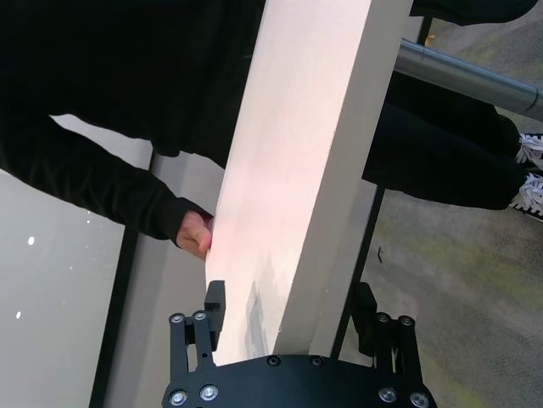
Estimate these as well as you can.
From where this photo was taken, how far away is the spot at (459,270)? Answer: 1.031 m
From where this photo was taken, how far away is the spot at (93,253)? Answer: 1.300 m
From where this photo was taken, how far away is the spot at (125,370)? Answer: 1.400 m
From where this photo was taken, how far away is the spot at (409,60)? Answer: 0.307 m
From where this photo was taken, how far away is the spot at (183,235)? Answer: 0.550 m
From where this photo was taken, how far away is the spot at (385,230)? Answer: 1.452 m
